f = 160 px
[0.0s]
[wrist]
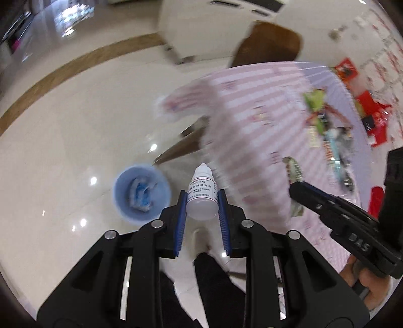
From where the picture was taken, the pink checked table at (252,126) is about 24.3 centimeters away.
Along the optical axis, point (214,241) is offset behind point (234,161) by 59.9 centimeters.
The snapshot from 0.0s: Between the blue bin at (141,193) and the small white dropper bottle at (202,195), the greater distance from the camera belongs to the blue bin.
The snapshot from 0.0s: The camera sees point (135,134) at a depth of 89.3 centimeters.
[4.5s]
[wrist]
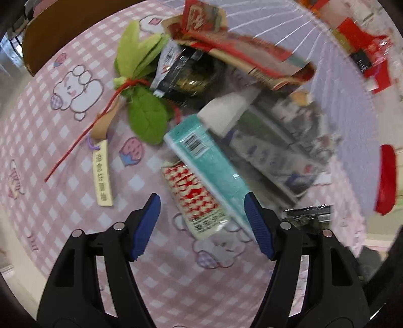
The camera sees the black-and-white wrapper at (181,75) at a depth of 12.7 centimeters.
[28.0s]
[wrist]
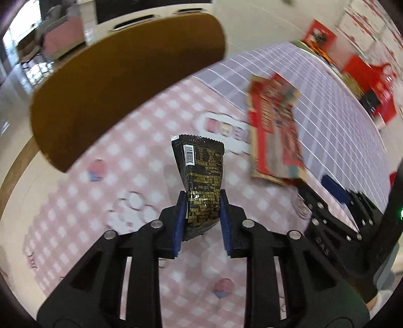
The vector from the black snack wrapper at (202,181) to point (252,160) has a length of 10.2 centimeters.
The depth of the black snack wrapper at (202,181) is 10.9 centimeters.
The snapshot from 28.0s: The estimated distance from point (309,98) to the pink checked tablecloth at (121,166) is 41.3 centimeters.
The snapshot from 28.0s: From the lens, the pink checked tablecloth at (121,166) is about 15.8 centimeters away.
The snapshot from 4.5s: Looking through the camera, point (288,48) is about 21.3 centimeters away.
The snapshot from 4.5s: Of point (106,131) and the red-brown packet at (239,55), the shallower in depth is the red-brown packet at (239,55).
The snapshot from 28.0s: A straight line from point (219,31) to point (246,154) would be 32.4 centimeters long.
